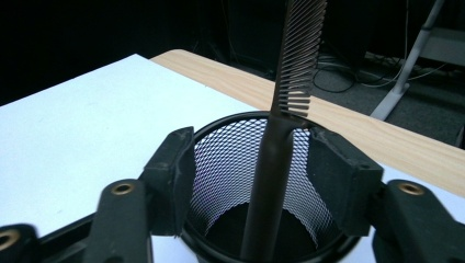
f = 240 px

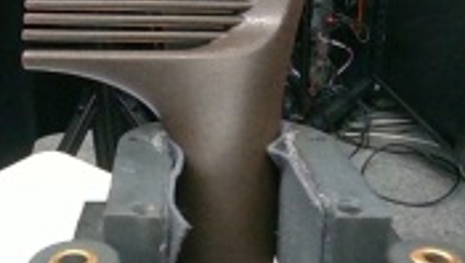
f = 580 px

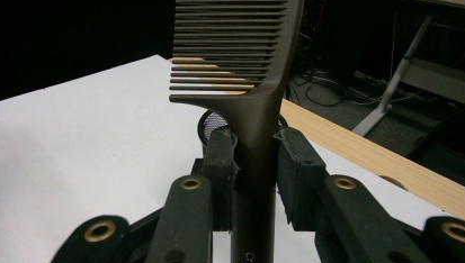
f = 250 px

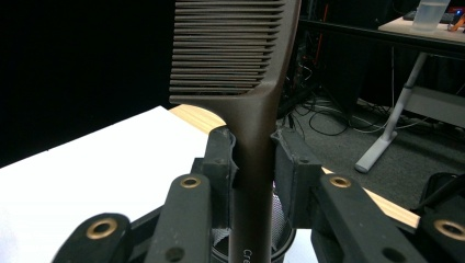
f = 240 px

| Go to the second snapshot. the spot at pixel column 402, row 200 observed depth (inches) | 62 |
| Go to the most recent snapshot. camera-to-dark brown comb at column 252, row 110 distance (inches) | 4 |
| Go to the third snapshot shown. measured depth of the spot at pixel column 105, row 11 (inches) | 28 |
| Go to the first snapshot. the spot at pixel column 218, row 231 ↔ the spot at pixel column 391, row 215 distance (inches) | 6 |
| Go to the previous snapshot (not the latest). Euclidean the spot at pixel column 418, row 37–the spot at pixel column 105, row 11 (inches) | 55 |
